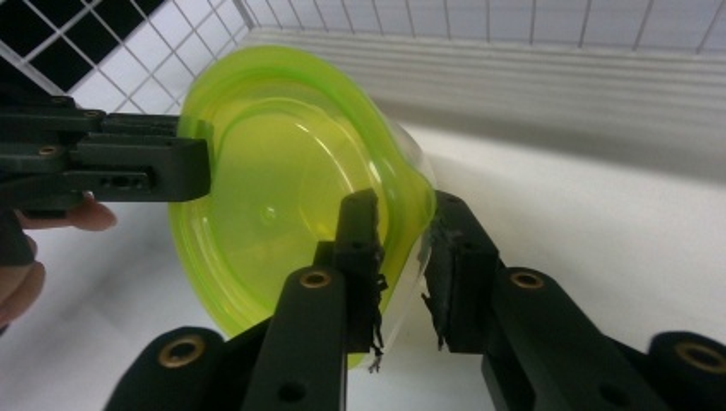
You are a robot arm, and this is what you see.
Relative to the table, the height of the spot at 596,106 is 0.0 cm.
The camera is 15.6 cm above the table.
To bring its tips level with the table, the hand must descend 6.0 cm.
